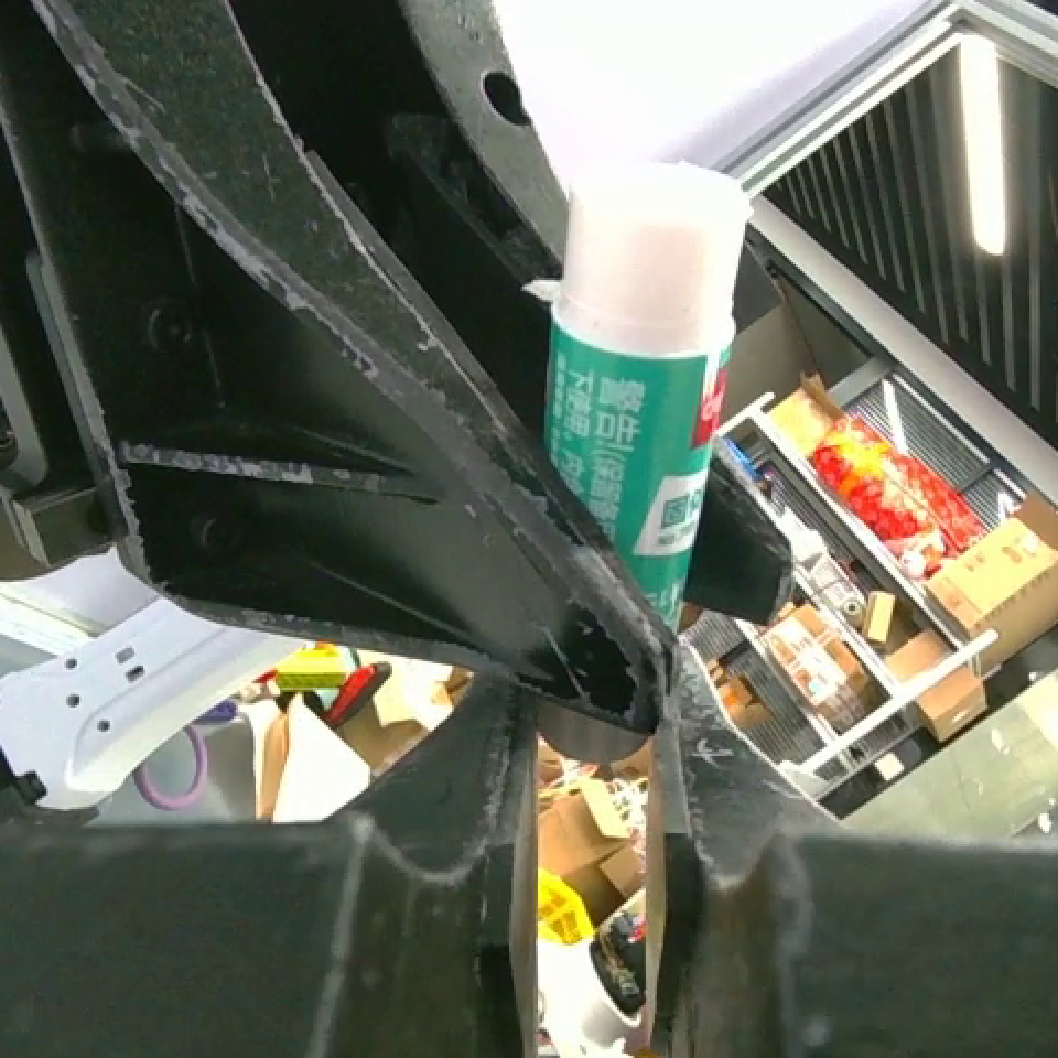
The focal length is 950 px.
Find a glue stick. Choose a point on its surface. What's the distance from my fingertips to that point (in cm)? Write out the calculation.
Where the fingertips would meet: pixel (594, 658), depth ~ 14.9 cm
Glue stick: pixel (660, 214), depth ~ 8.9 cm
Forward = object depth - fingertip depth = 8.9 - 14.9 = -6.0 cm
Right of the fingertips ~ 0.7 cm
Down from the fingertips ~ -4.9 cm
Total distance = sqrt(forward**2 + right**2 + down**2) = sqrt((-6.0)**2 + 0.7**2 + (-4.9)**2) = 7.8 cm
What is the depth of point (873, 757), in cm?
391.7
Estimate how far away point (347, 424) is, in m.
0.121
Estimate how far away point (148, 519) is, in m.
0.132
